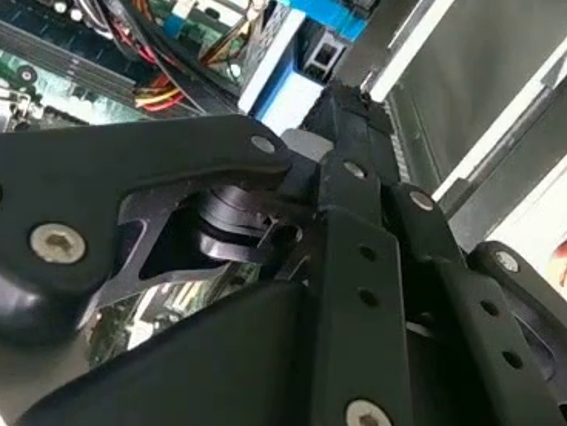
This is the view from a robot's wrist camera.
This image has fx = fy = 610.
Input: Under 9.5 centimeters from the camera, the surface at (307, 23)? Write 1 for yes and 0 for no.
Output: 0
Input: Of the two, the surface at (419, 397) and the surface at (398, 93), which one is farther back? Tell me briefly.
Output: Probably the surface at (398, 93).
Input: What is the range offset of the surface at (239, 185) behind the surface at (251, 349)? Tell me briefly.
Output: Close to 3.3 centimeters.
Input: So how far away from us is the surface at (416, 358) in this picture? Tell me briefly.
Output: Looks like 8.8 centimeters.
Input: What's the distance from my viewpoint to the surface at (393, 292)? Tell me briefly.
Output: Maybe 8.6 centimeters.
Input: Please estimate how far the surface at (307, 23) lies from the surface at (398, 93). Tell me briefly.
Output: Somewhere around 15.3 centimeters.
